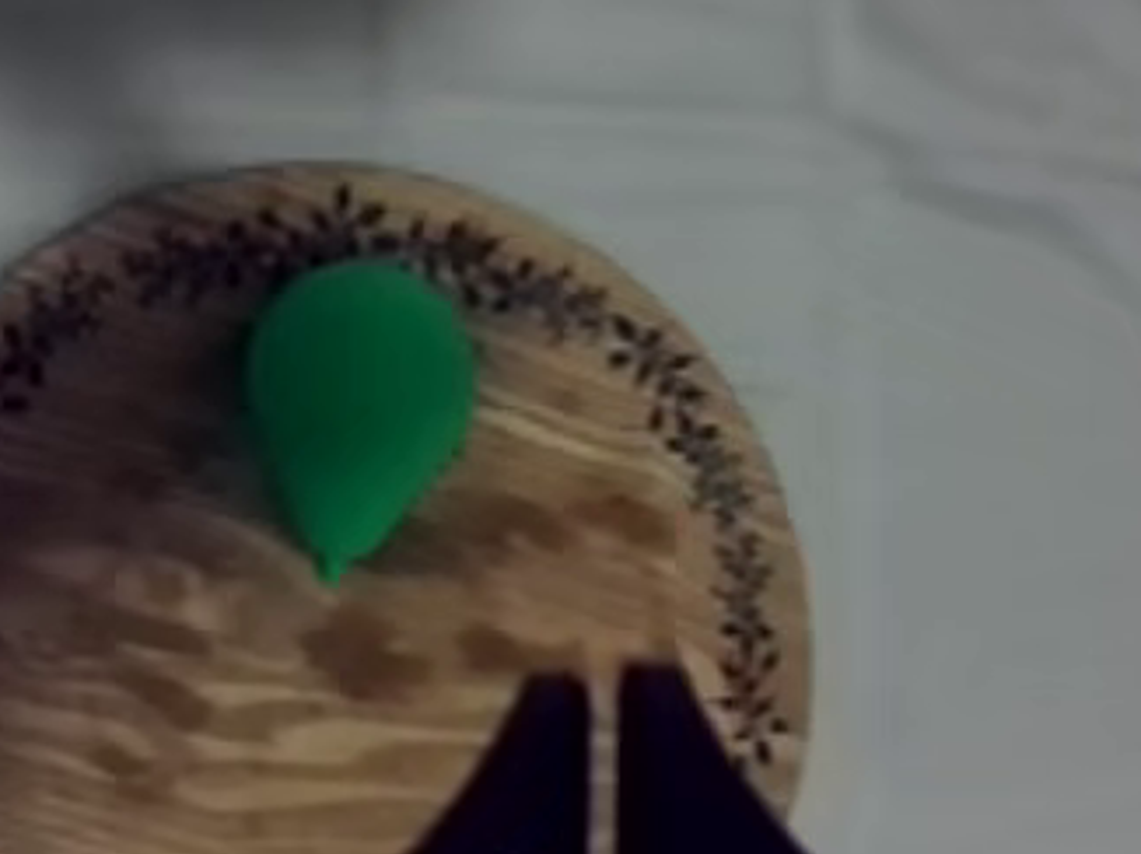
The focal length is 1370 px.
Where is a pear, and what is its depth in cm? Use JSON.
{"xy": [358, 400], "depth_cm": 33.5}
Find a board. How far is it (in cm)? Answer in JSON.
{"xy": [145, 754], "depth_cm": 35.5}
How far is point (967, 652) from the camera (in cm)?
47.9
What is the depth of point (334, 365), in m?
0.334
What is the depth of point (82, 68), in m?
0.350
